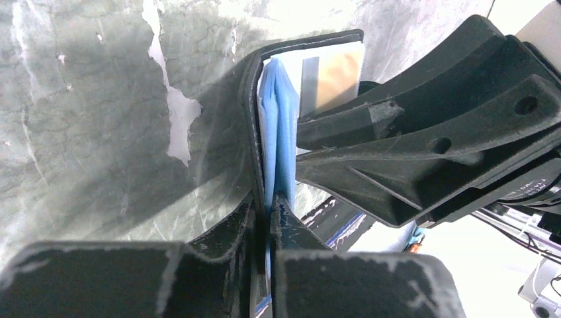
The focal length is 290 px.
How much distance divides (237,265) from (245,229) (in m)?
0.030

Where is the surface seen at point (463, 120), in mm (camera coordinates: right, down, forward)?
(82, -18, 127)

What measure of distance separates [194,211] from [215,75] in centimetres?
7.4

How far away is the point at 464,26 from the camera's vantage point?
0.146 m

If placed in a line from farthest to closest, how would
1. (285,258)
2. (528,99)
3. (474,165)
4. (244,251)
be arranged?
(474,165), (528,99), (244,251), (285,258)

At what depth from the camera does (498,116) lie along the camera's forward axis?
0.382ft

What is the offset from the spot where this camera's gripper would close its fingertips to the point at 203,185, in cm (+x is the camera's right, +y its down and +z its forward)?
(-3.5, -0.4, 0.5)

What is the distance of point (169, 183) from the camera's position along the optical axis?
0.139m

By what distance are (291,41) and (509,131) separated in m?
0.109

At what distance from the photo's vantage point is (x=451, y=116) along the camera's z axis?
160 mm

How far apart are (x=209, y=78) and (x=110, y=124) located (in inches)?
1.81

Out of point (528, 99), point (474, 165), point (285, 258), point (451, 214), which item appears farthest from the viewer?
point (451, 214)

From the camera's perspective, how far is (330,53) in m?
0.164

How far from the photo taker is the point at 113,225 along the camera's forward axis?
0.415ft

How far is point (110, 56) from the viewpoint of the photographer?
0.100 m

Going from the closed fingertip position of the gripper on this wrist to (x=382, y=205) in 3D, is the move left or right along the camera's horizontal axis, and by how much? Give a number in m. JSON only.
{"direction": "right", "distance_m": 0.069}

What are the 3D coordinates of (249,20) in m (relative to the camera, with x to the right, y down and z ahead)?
(-0.014, -0.066, 0.134)

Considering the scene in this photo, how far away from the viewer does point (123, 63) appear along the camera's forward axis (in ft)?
0.339

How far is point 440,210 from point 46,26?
194 millimetres

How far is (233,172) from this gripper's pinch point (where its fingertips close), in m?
0.030

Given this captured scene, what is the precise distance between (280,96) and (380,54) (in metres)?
0.154

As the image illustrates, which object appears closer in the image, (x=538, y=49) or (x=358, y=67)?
(x=538, y=49)

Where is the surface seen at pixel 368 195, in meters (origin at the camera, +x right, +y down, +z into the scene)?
(0.053, 0.021, 0.172)

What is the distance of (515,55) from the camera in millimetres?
131

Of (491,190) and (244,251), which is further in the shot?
(491,190)

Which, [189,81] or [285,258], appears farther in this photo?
[189,81]

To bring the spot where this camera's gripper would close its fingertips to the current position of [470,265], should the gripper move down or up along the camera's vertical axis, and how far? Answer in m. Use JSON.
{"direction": "down", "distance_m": 0.344}
